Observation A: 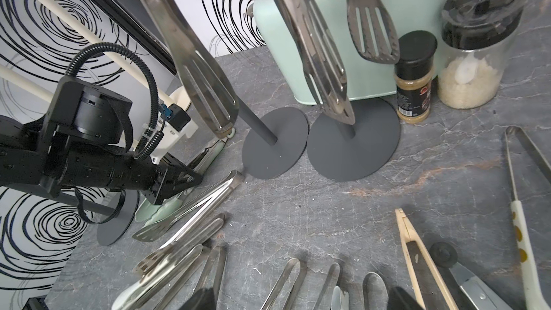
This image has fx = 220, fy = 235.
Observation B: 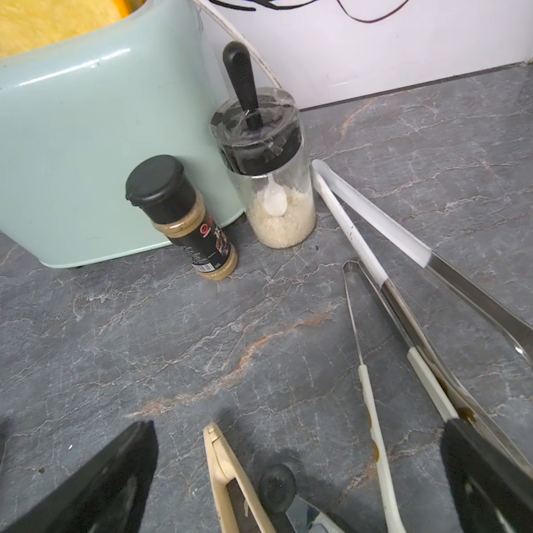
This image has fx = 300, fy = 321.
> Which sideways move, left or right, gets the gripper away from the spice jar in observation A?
Left
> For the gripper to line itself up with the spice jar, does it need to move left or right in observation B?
Left
